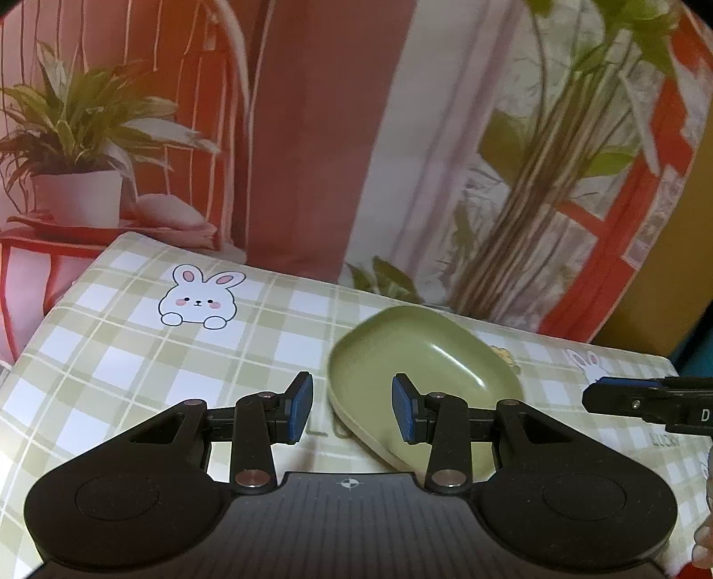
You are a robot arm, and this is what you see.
Q1. Is the point at (346, 287) or is the point at (326, 427) the farther one from the camera? Reply in plain English.
A1. Comparing the point at (346, 287) with the point at (326, 427), the object at greater depth is the point at (346, 287).

Q2. Who is nearer to the camera, the point at (327, 58) or the point at (441, 370)? Reply in plain English.
A2. The nearer to the camera, of the point at (327, 58) and the point at (441, 370), is the point at (327, 58).

Q3. The point at (441, 370) and the point at (326, 427): distance? Reply in plain English.
A3. distance from the point at (441, 370) to the point at (326, 427) is roughly 11.3 cm

Q4. Estimate how far from the lens the point at (531, 149) is. Reply in plain English.
A4. The point at (531, 149) has a depth from the camera of 26.5 cm.

Q5. What's the range from the camera to the point at (535, 163)? Reply in plain English.
A5. Seen from the camera, the point at (535, 163) lies at a depth of 27.4 cm.

Q6. What's the distance to the point at (387, 394) from the camera position? Reply in plain English.
A6. The depth of the point at (387, 394) is 24.8 cm.

Q7. Quick check: how far is the point at (387, 394) from the point at (535, 163)? Reply in plain English.
A7. A string stretched from the point at (387, 394) to the point at (535, 163) would measure 26.1 cm.

Q8. Judging from the image, how far is the point at (531, 149) from the point at (327, 58)? Reply in plain English.
A8. Going straight from the point at (531, 149) to the point at (327, 58) covers 20.5 cm.

